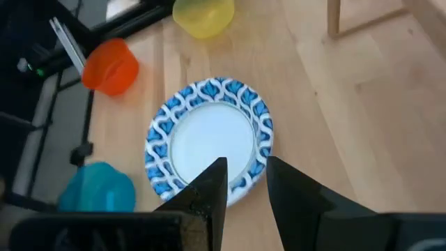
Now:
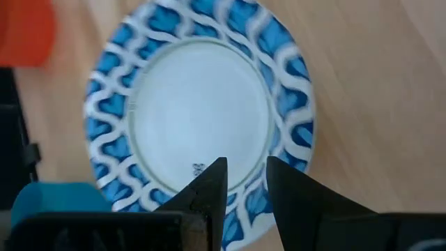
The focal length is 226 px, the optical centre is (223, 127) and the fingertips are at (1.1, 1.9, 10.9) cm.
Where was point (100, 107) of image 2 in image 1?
[160, 124]
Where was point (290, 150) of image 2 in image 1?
[258, 159]
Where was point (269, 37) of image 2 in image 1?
[258, 108]
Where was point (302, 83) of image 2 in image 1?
[269, 130]
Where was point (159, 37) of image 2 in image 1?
[204, 97]
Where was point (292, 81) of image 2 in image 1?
[265, 129]
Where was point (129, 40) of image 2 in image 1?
[189, 94]
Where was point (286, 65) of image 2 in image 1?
[264, 121]
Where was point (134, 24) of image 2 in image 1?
[195, 87]
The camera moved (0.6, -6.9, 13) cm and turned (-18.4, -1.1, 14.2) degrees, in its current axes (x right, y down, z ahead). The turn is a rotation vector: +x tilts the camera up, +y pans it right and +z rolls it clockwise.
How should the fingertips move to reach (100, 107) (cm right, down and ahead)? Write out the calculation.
Same point in image 1: (160, 124)
Lens distortion: small
Without the rotation = (160, 124) rotated by (18.4, 1.1, -14.2) degrees = (154, 66)
Shift in x = 154 − 100 = 54 px
Pixels from centre = 154 − 223 = -69 px
Depth = (focal length × move right − pixels from centre × move ahead) ÷ shift = (226 × 0.6 − (-69) × 13) ÷ 54 = (135.6 − (-897)) ÷ 54 = 1032.6 ÷ 54 = 19.1 cm
Right of the camera = (x − centre x) × depth ÷ focal length = (100 − 223) × 19.1 ÷ 226 = -10.4 cm
Down from the camera = (y − centre y) × depth ÷ focal length = (107 − 127) × 19.1 ÷ 226 = -1.7 cm
From the fingertips = (right, down, depth) − fingertips = (-10.4, -1.7, 19.1) − (1.1, 1.9, 10.9) = (-11.5, -3.6, 8.2) cm
If I closed now, would that point be between the fingertips? no
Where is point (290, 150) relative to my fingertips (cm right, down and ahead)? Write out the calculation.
Same point in image 1: (258, 159)
Lens distortion: small
Without the rotation = (258, 159) rotated by (18.4, 1.1, -14.2) degrees = (261, 76)
Shift in y = 76 − 150 = -74 px
Pixels from centre = 76 − 127 = -51 px
Depth = (focal length × move down − pixels from centre × move ahead) ÷ shift = (226 × (-6.9) − (-51) × 13) ÷ (-74) = (-1559.4 − (-663)) ÷ (-74) = -896.4 ÷ (-74) = 12.1 cm
Right of the camera = (x − centre x) × depth ÷ focal length = (290 − 223) × 12.1 ÷ 226 = 3.6 cm
Down from the camera = (y − centre y) × depth ÷ focal length = (150 − 127) × 12.1 ÷ 226 = 1.2 cm
From the fingertips = (right, down, depth) − fingertips = (3.6, 1.2, 12.1) − (1.1, 1.9, 10.9) = (2.5, -0.7, 1.2) cm
If I closed now, would that point be between the fingertips? maybe
